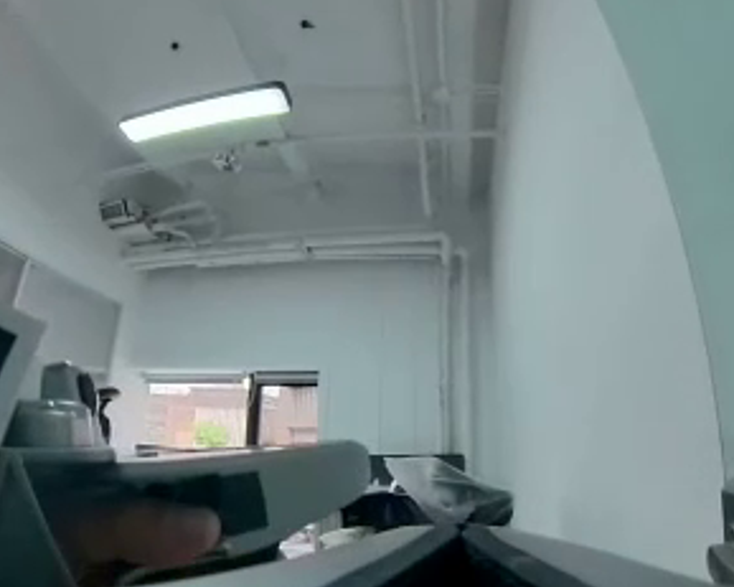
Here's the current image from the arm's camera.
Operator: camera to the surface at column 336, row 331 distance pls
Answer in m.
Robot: 3.75
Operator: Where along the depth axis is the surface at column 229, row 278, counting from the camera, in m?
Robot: 4.25
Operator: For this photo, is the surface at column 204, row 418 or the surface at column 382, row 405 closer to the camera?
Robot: surface at column 382, row 405
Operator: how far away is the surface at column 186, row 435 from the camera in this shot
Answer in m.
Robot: 3.95
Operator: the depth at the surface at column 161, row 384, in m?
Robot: 4.24
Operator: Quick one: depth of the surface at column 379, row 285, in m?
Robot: 3.78
